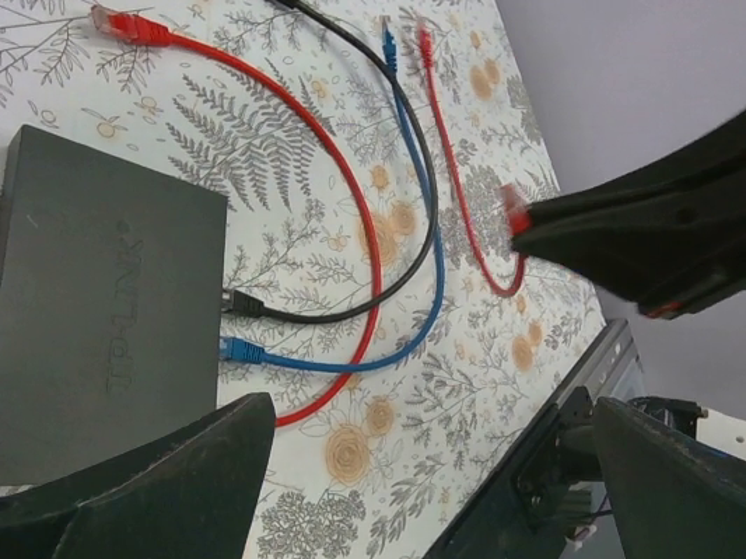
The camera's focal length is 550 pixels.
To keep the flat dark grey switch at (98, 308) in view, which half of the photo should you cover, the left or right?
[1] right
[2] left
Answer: 1
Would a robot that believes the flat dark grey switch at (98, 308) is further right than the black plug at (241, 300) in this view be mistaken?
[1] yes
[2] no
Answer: 1
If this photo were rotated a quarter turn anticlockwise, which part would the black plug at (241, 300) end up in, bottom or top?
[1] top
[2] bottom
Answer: 2
